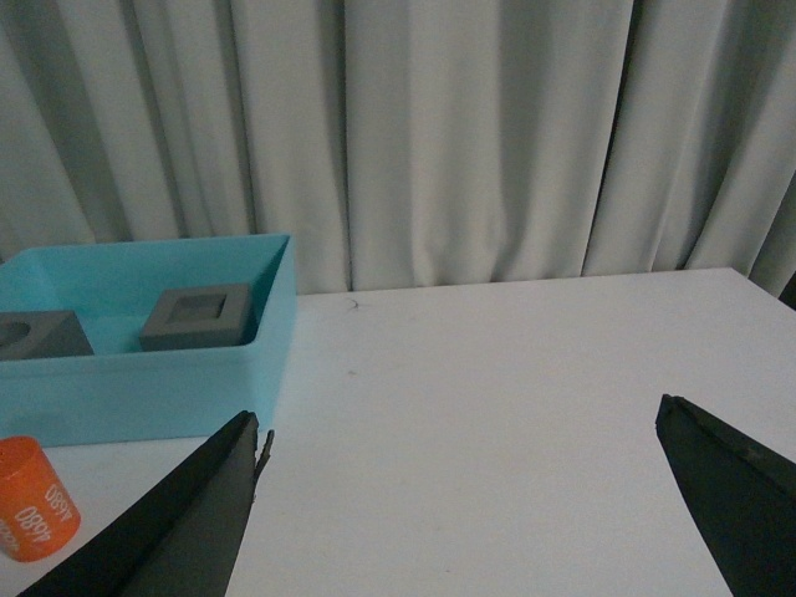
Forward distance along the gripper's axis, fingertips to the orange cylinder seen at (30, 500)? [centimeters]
14.4 cm
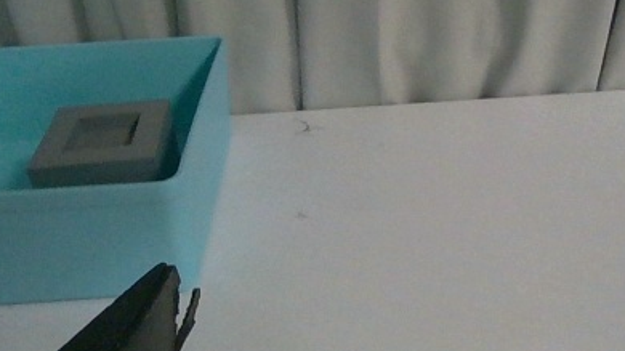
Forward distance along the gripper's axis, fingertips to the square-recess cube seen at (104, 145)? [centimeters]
32.8 cm
